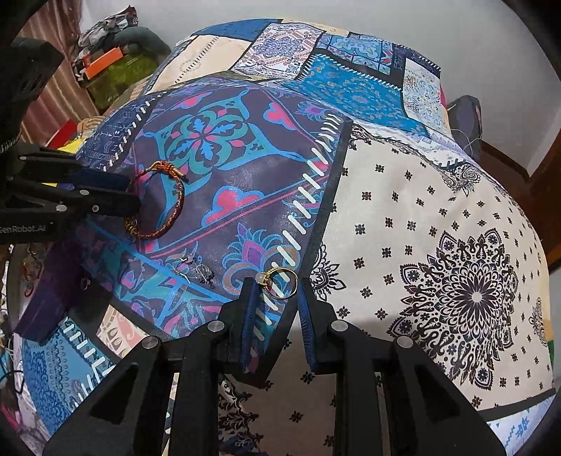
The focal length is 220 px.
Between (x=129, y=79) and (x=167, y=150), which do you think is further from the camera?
(x=129, y=79)

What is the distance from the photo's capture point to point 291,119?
0.523ft

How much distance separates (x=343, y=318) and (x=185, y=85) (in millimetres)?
292

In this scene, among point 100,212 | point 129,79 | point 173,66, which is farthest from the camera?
point 129,79

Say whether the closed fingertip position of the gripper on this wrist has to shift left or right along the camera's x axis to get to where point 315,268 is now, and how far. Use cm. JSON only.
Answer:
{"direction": "right", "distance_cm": 2.3}

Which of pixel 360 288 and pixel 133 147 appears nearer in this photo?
pixel 360 288

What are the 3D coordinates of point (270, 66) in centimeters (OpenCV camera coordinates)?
(-0.6, -36.2, 37.2)

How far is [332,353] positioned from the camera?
69mm

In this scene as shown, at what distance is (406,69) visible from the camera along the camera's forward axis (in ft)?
1.124

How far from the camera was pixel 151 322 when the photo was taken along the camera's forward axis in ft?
0.354

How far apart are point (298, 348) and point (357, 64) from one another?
55.3cm

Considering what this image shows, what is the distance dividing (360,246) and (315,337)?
0.219 feet

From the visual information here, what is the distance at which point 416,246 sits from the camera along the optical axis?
115 millimetres

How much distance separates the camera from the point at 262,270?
126 millimetres

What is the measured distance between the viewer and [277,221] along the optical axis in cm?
13.2

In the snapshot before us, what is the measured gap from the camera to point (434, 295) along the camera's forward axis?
0.095 meters

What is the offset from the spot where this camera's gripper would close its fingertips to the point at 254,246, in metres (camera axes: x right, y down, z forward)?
(-0.012, -0.028, 0.001)

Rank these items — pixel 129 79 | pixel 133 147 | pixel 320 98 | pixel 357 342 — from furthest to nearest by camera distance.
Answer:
pixel 129 79
pixel 320 98
pixel 133 147
pixel 357 342

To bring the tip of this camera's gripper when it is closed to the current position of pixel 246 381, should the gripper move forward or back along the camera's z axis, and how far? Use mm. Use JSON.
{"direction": "back", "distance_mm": 37}

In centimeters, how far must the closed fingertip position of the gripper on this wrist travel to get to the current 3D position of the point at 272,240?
3.1

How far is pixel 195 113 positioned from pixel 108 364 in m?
0.210

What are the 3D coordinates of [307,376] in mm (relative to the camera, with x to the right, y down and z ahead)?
(18, 76, 95)

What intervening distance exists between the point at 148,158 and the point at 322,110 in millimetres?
162

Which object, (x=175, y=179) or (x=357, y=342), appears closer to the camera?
(x=357, y=342)

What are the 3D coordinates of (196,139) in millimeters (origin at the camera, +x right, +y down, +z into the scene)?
(-61, -73, 154)

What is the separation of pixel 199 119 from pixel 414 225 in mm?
186

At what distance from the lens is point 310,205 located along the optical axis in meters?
0.132
